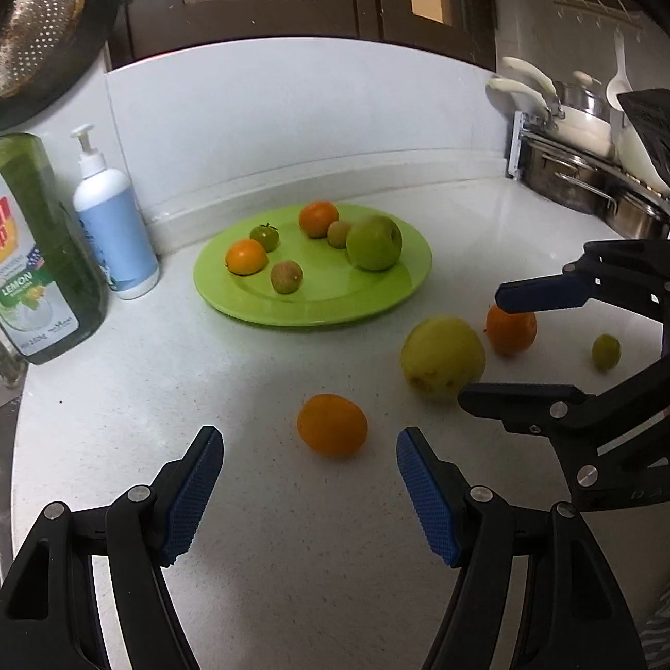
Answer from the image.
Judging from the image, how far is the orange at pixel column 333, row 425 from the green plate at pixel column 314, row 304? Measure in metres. 0.113 metres
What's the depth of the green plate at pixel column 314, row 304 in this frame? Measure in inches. 9.3 inches
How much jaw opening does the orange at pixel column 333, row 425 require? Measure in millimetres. 37 millimetres
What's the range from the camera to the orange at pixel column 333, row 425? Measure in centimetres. 14.9 centimetres
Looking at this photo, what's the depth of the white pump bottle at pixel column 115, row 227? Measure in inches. 9.3 inches
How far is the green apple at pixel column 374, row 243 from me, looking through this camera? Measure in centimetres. 24.5 centimetres
